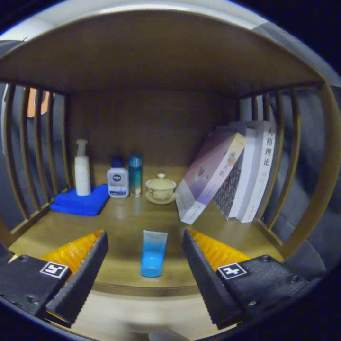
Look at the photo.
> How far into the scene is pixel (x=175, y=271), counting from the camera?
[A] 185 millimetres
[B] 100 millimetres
A
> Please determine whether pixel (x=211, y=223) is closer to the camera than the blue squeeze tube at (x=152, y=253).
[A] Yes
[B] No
B
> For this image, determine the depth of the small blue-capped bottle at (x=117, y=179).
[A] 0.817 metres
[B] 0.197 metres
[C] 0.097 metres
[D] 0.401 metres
D
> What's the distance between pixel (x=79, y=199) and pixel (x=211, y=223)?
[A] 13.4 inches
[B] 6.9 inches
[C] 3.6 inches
A
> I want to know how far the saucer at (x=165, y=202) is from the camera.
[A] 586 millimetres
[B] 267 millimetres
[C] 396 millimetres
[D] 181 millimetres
C
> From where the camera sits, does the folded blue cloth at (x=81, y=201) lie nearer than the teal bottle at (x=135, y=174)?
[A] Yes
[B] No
A
